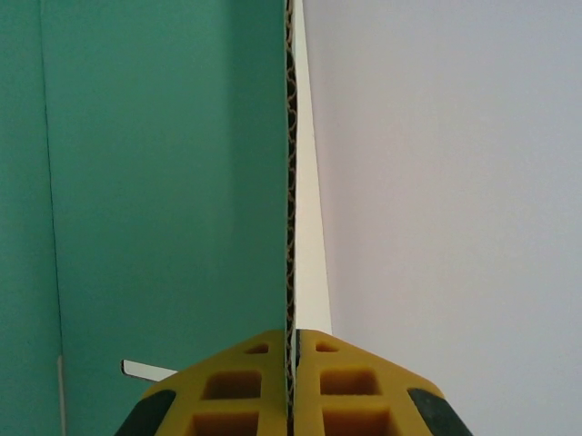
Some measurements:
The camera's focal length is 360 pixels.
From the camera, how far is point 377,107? Point 377,107 has a depth from the camera of 0.374 meters.
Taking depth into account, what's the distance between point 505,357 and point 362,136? The segment joining point 505,357 and point 362,136 has a length of 0.267 meters.
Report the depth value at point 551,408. Point 551,408 sits 0.340 meters from the camera.
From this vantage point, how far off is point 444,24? In camera coordinates, point 444,24 has a depth of 0.340 meters.
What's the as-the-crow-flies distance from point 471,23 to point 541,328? Measured point to point, point 471,23 and point 541,328 are 0.298 meters apart.
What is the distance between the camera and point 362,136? The estimated depth of point 362,136 from the camera is 0.383 meters.
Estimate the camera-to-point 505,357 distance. Along the camera's viewing axis, point 505,357 is 0.351 meters out.
